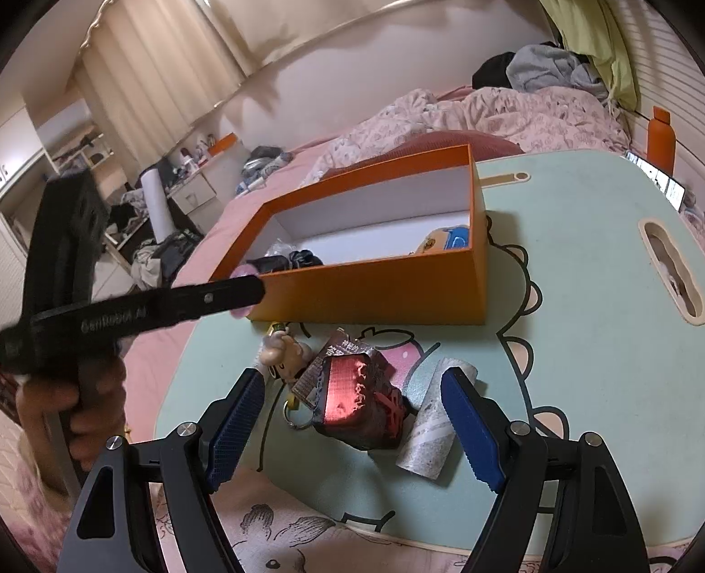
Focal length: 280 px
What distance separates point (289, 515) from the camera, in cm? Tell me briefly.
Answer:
Roughly 10.4 cm.
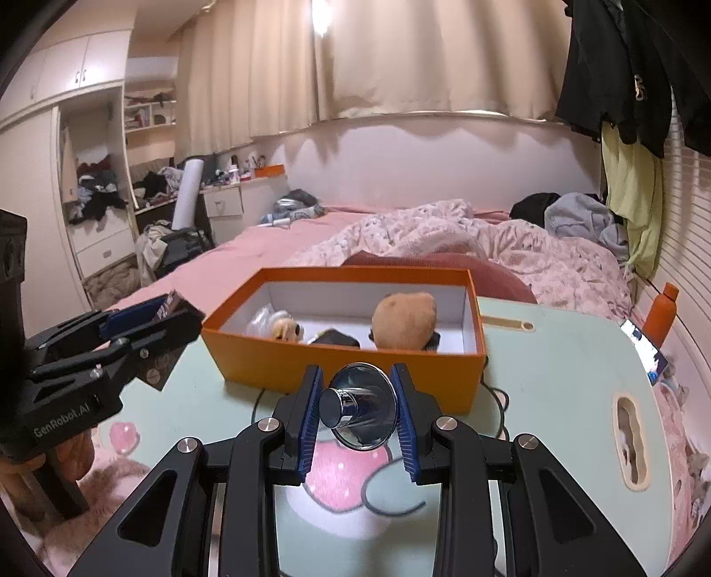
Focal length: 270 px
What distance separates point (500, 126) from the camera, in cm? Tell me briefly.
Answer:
Roughly 96.8 cm.
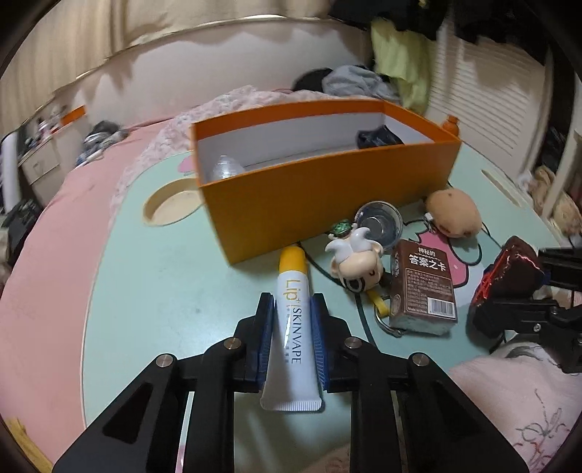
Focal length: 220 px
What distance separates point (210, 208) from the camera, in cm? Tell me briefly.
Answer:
Roughly 11.2 cm.
